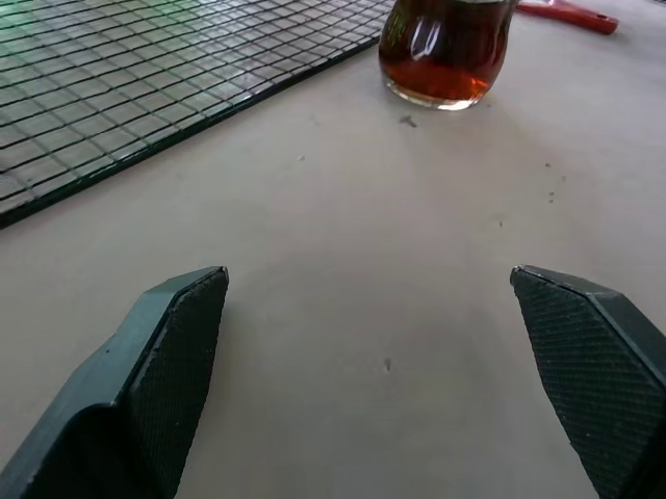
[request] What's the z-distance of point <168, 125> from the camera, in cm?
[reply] Approx. 14.5 cm.
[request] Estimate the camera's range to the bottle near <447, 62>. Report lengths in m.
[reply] Approx. 0.176 m.
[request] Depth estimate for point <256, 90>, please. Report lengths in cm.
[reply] Approx. 17.1 cm.
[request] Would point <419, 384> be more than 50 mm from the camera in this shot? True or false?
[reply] True.
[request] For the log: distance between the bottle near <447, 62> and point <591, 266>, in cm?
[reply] Approx. 10.2 cm.
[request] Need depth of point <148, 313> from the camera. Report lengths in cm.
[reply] Approx. 7.2 cm.
